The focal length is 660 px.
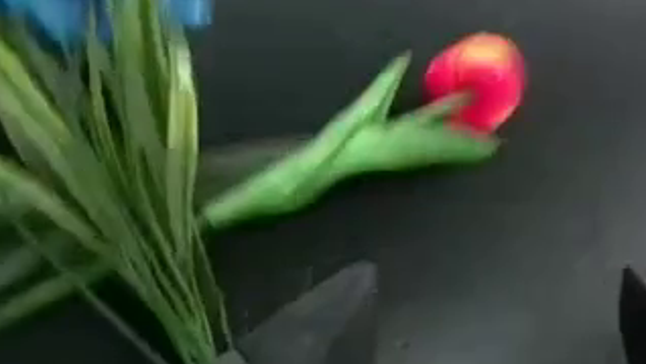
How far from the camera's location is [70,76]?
205 millimetres

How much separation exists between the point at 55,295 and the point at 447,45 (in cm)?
17.9

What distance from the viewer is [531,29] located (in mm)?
304

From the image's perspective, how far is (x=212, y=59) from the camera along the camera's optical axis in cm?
25.5

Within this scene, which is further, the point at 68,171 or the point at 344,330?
the point at 68,171

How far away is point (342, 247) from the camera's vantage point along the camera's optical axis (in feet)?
0.807

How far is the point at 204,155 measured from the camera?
9.53 inches

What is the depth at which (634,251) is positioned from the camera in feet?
0.916

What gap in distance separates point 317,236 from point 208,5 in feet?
0.322

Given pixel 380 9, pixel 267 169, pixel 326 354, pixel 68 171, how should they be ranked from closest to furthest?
pixel 326 354
pixel 68 171
pixel 267 169
pixel 380 9

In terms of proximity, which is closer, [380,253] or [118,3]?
[118,3]

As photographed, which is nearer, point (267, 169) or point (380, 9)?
point (267, 169)

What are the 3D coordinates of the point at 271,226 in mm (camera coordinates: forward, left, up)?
(242, 17, -16)

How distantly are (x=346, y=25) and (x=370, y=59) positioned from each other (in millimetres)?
18

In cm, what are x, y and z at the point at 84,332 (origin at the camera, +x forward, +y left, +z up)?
(21.7, 7.1, -4.6)

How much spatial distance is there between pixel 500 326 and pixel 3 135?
184 millimetres

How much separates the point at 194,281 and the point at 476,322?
0.355 feet

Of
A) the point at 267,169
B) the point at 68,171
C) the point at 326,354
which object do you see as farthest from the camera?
the point at 267,169

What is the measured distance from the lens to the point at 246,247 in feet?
0.782

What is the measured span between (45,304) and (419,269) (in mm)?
124

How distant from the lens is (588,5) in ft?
1.047

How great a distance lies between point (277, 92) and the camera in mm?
258

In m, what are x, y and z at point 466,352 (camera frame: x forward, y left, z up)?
(0.245, -0.055, -0.065)
